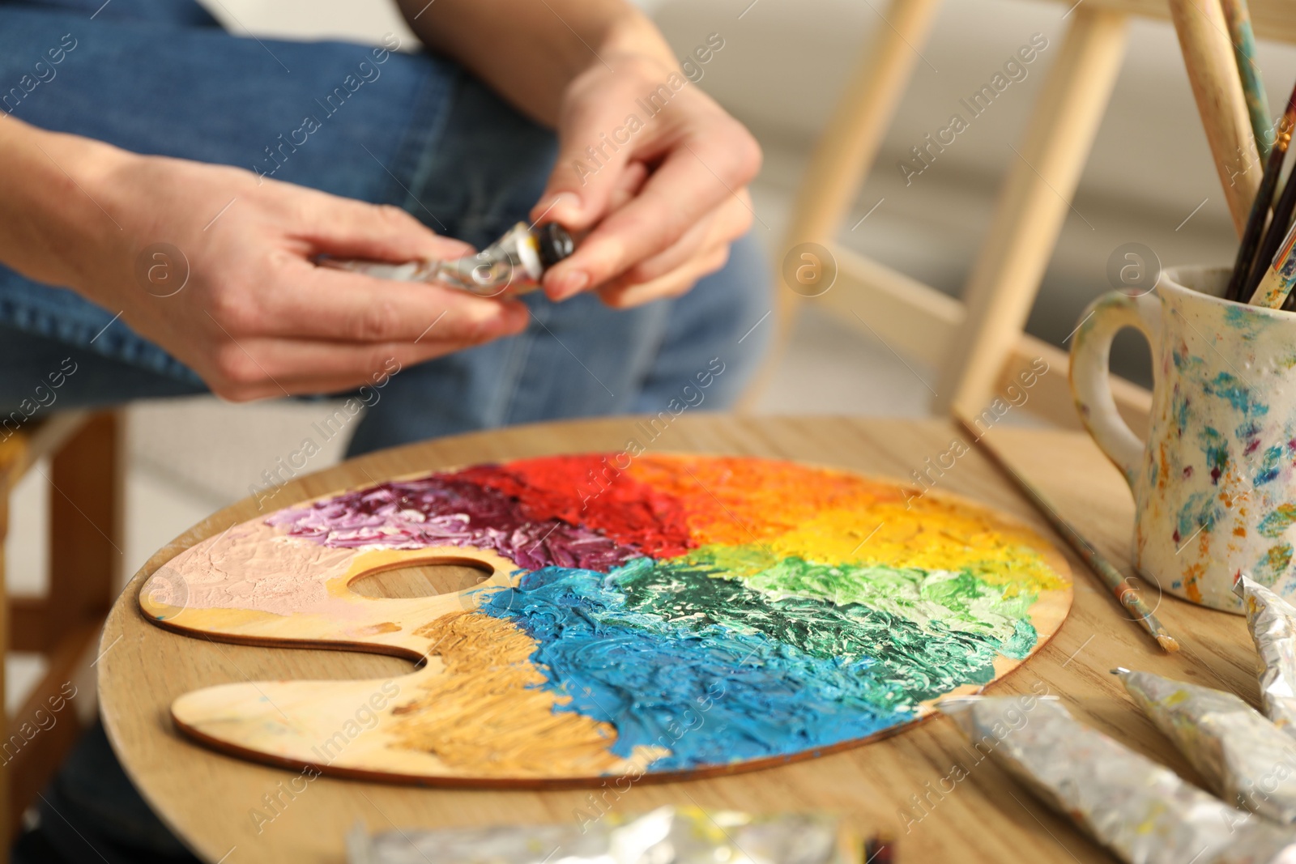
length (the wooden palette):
27.2 cm
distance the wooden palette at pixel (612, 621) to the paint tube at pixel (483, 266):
15.9 cm
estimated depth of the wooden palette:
49.3 cm
